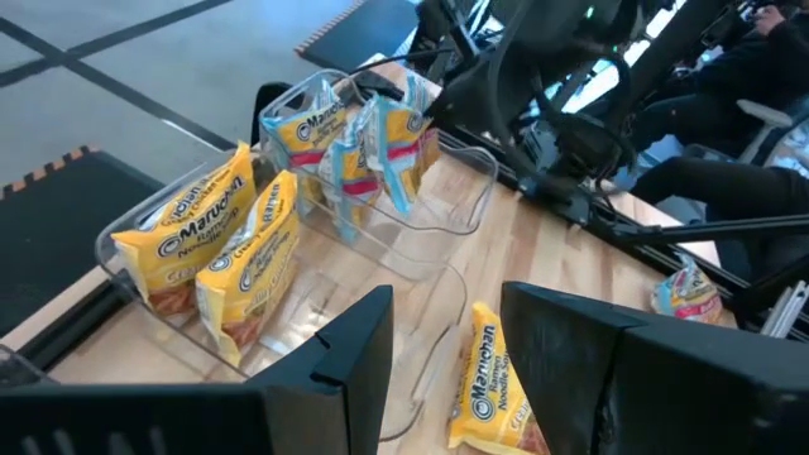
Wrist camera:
depth from camera for the yellow packet at pixel column 245, row 279
a: 30.4 centimeters
b: 19.2 centimeters
a
Which way should I jog the tool to line it up with the yellow packet at pixel column 245, row 279, left or right?
a: right
b: left
b
